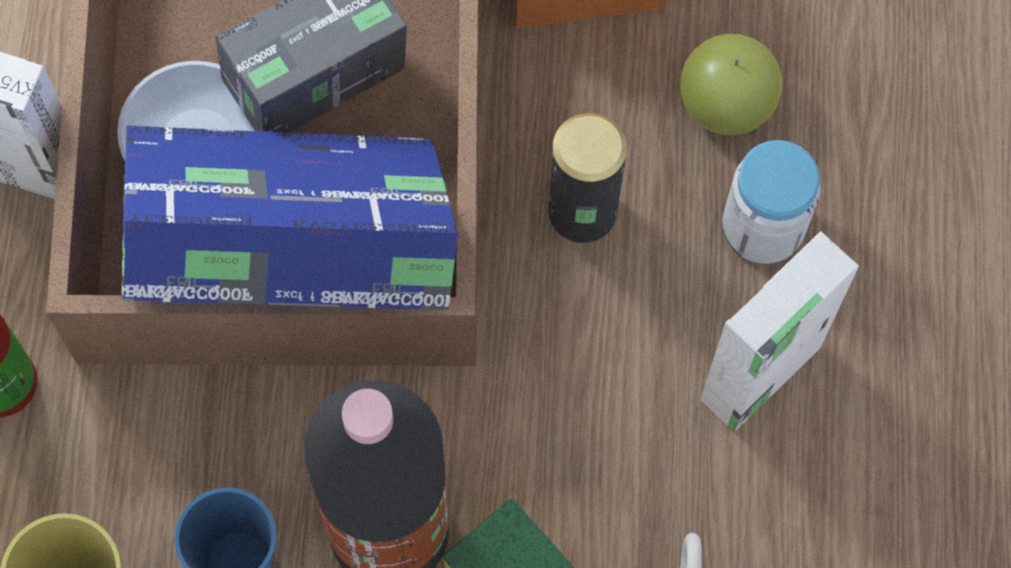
Between the box near column 309, row 57 and the bottle near column 379, row 476, the one that lies farther from the camera is the box.
Subtracting the depth of the spot at column 398, row 526 from that of the spot at column 931, row 273 gives 0.9 ft.
From the look of it, the spot at column 587, row 181 is 5.1 ft from the camera.
Measured from the camera, the spot at column 198, row 550 is 5.1 ft away.
The picture puts the spot at column 70, row 151 at a depth of 5.1 ft.
